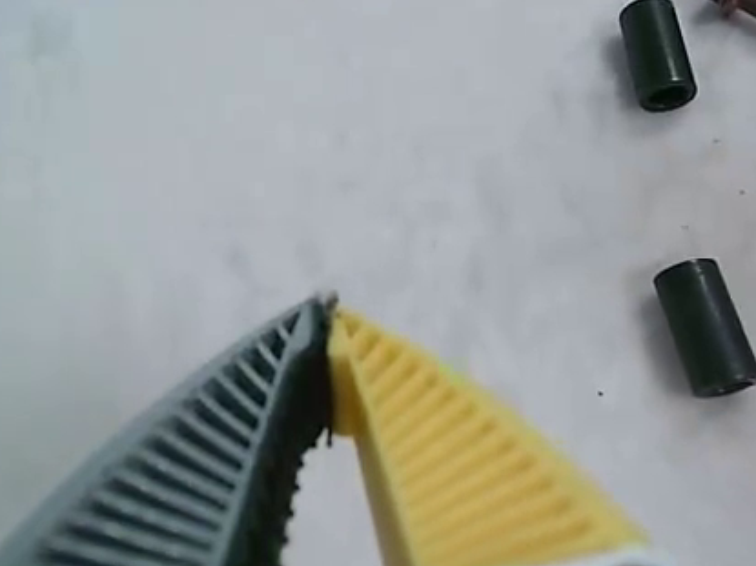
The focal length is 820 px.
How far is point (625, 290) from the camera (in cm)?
24.3
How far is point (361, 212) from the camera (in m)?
0.277
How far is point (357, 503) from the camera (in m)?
0.228
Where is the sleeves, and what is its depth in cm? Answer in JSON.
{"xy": [658, 53], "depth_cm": 26.3}
